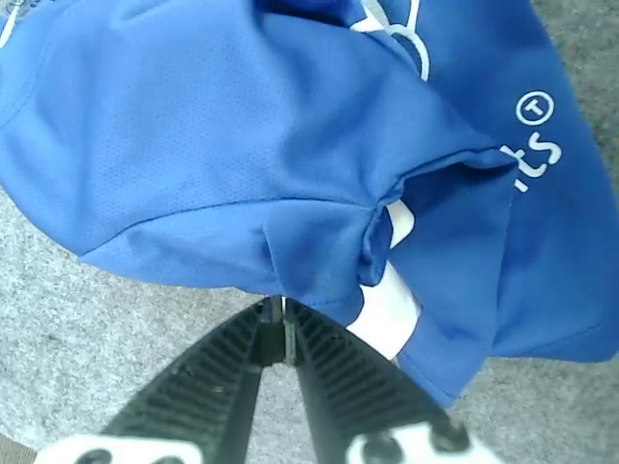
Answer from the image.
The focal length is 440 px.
more remote of point [15, 353] and the blue shirt at [222, 146] ... point [15, 353]
depth at point [198, 80] ... 12.1 cm
distance from the blue shirt at [222, 146] to point [198, 80] ... 1.9 cm
camera range to point [541, 253] ... 17.9 cm
nearer item, point [212, 250] vs point [526, 149] ... point [212, 250]
farthest of point [391, 388] and point [473, 362] ... point [473, 362]
straight-line distance point [473, 362] to point [541, 253] ... 5.3 cm
